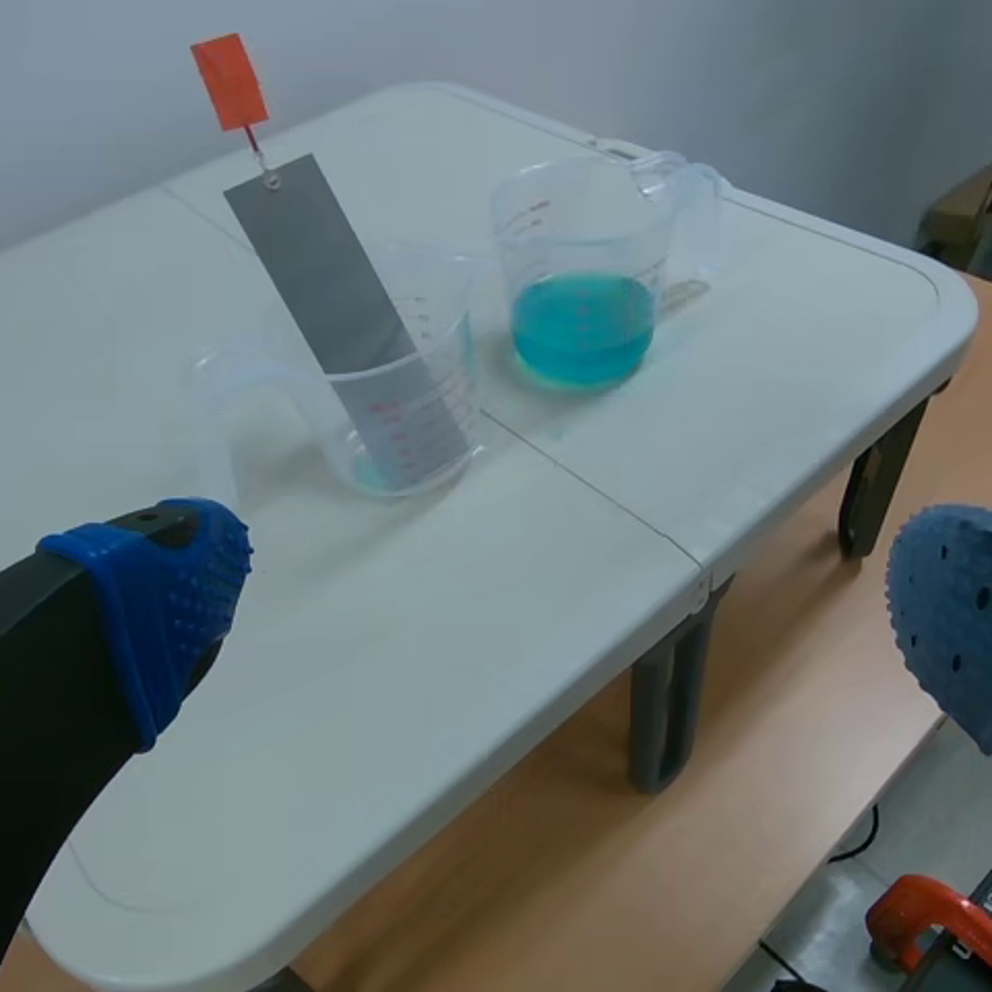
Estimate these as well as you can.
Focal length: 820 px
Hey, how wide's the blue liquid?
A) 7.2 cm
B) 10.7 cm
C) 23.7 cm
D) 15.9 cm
A) 7.2 cm
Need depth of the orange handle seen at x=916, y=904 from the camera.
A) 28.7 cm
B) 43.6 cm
B) 43.6 cm
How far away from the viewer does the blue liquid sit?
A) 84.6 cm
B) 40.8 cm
B) 40.8 cm
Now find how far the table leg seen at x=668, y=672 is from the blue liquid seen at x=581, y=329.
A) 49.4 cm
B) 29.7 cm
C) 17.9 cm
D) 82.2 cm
C) 17.9 cm
